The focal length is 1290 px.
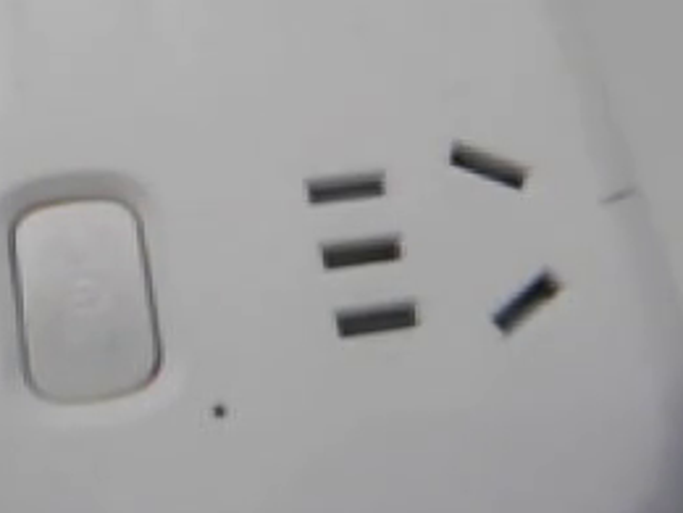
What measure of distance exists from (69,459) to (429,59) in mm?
51

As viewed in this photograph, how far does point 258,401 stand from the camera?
0.358 ft

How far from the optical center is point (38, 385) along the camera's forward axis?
0.107 metres

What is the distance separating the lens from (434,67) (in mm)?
125

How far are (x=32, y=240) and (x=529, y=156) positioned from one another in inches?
1.85

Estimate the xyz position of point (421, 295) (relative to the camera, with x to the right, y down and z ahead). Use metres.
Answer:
(0.007, 0.003, 0.116)

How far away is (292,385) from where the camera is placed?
0.110m

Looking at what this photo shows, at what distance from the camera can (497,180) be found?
12.2cm

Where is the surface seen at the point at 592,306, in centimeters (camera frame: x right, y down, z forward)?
(2.3, 0.4, 11.9)

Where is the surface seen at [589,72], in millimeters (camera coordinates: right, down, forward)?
(25, -18, 130)

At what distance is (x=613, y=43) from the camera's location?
0.168 meters

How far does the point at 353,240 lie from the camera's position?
0.383ft

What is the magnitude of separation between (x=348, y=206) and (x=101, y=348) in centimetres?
2.6

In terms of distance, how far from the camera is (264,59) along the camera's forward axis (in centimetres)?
12.2

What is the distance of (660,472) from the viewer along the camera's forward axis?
0.376ft

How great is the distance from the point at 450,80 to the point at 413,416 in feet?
0.111

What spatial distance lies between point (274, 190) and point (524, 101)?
0.089 feet
